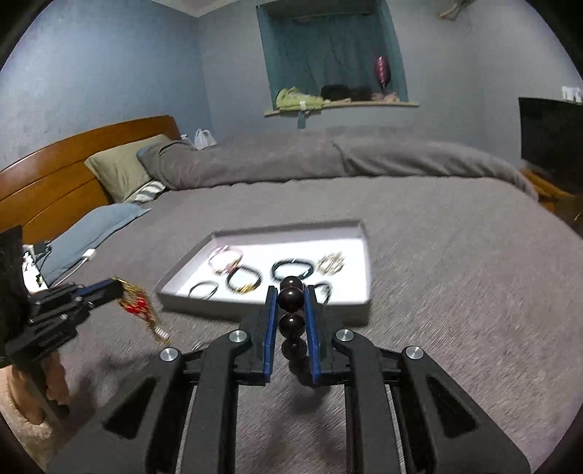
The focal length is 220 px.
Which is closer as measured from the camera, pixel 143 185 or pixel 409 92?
pixel 143 185

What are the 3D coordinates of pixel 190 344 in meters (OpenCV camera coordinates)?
(-0.116, 0.123, 0.225)

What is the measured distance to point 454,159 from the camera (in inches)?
22.96

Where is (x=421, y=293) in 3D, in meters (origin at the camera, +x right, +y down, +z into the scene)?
(0.159, 0.064, 0.229)

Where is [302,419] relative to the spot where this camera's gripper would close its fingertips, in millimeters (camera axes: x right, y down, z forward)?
(10, 104, 4)

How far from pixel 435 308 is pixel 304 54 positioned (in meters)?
3.080

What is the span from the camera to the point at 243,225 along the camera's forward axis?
1.717 ft

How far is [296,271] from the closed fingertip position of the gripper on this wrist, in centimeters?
19.6

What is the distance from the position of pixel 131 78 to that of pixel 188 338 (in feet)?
6.757

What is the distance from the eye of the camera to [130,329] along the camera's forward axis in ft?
0.821

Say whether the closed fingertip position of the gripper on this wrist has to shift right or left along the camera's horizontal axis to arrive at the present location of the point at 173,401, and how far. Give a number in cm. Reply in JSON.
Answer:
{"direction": "left", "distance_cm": 3.6}

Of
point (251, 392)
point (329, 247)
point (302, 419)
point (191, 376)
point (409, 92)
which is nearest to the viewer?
point (191, 376)

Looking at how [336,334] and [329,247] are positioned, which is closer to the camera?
[336,334]

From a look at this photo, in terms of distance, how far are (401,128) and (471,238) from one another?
3.801ft

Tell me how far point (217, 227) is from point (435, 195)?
0.564 meters

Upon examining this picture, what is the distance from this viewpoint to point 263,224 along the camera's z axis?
502mm

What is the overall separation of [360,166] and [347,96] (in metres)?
1.771

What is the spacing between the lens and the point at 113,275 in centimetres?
41.1

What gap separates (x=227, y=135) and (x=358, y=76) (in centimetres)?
176.5

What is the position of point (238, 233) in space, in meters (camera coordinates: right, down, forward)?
(-0.096, -0.012, 0.423)

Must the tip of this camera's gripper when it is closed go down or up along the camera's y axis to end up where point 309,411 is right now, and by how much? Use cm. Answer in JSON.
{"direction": "down", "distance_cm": 10.0}

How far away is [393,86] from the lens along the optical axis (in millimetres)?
1862

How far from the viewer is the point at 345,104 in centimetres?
190.3

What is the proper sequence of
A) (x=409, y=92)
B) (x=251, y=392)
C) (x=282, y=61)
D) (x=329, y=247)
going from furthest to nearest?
(x=282, y=61)
(x=409, y=92)
(x=329, y=247)
(x=251, y=392)

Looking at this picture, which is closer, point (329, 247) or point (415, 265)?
point (415, 265)

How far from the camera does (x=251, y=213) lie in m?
0.580

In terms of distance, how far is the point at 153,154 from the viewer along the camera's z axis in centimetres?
105.2
